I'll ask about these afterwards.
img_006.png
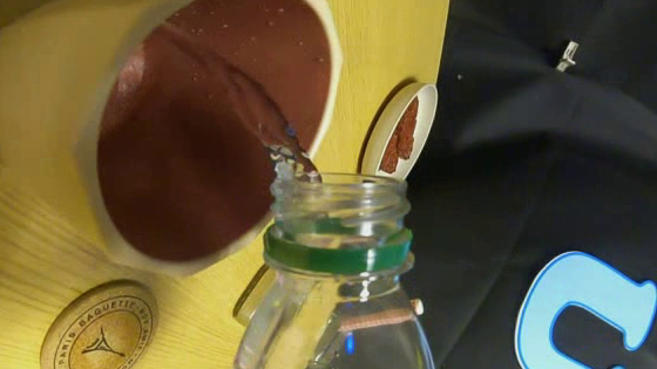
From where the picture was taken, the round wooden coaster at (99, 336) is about 17.7 cm away.
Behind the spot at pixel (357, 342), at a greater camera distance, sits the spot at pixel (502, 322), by 51.3 cm.
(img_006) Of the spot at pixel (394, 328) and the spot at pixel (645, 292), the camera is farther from the spot at pixel (645, 292).
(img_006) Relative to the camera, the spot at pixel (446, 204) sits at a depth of 74.1 cm.
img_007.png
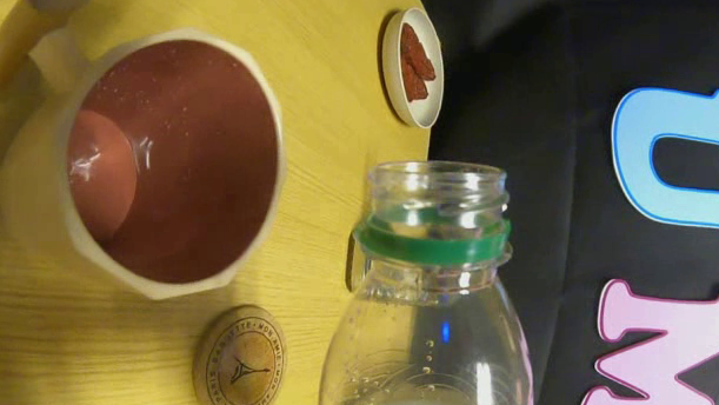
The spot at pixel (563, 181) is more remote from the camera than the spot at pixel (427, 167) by 53.2 cm.
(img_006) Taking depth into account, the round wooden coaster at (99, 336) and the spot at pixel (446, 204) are 67.5 cm apart.
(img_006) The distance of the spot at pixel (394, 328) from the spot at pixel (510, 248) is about 68.7 cm.
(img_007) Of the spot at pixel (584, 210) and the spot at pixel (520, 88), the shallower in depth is the spot at pixel (584, 210).
